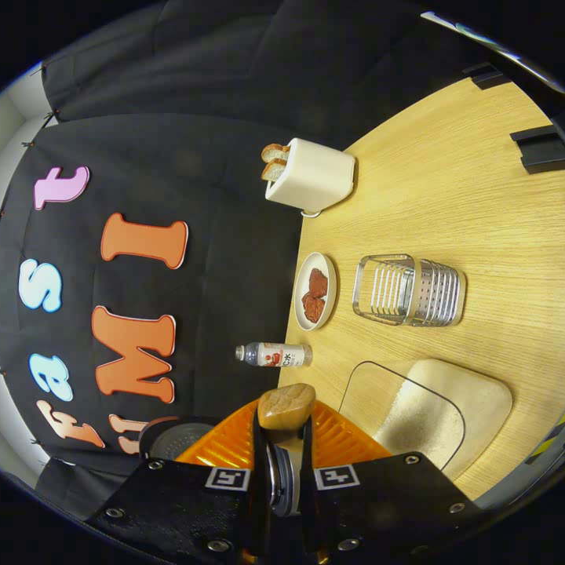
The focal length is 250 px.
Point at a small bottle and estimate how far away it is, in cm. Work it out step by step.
Pixel: (277, 355)
Edge pixels: (235, 353), (311, 356)
Apparent size = √((311 − 235)² + (356 − 353)²) = 76 px
Real size ≈ 19.6 cm
Distance from the camera = focal length × real size ÷ apparent size = 250 × 19.6 ÷ 76 = 64.5 cm
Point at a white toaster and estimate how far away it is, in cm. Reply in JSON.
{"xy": [313, 177], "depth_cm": 46.6}
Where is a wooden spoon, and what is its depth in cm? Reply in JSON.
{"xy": [286, 406], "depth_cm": 10.8}
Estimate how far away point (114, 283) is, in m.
0.704
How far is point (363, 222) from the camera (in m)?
0.484
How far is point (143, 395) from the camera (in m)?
0.750
